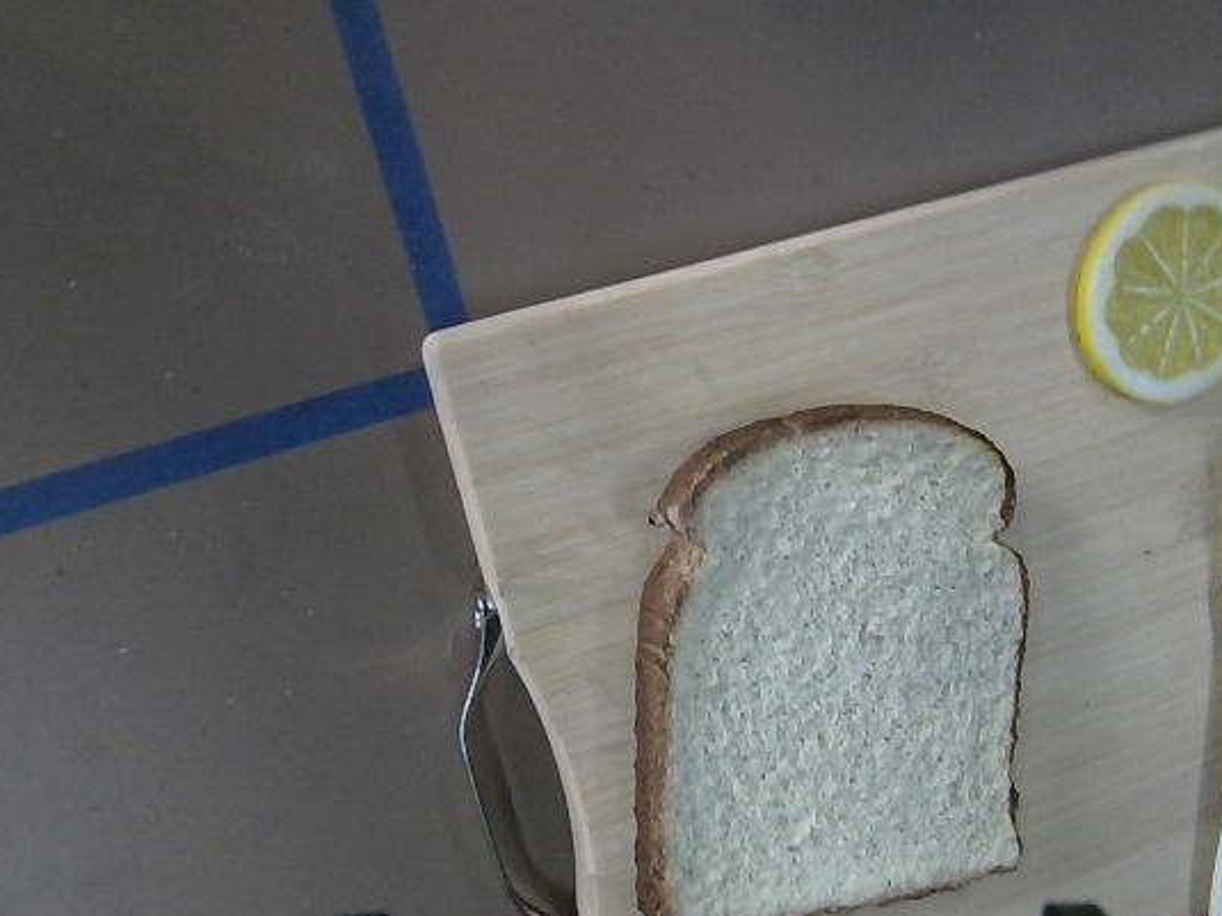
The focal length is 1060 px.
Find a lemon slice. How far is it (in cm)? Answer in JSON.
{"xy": [1170, 275], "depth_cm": 28.6}
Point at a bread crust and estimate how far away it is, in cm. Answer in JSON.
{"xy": [668, 583], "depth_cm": 25.7}
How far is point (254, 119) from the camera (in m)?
0.227
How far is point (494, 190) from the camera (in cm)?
24.4
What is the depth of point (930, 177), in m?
0.273
